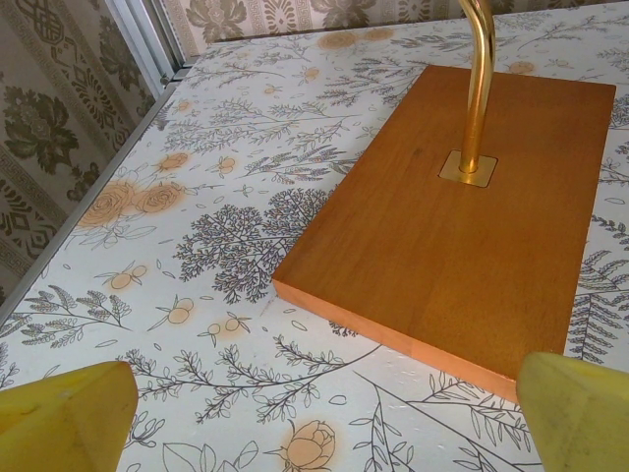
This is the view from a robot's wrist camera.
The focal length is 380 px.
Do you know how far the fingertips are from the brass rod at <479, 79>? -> 146 millimetres
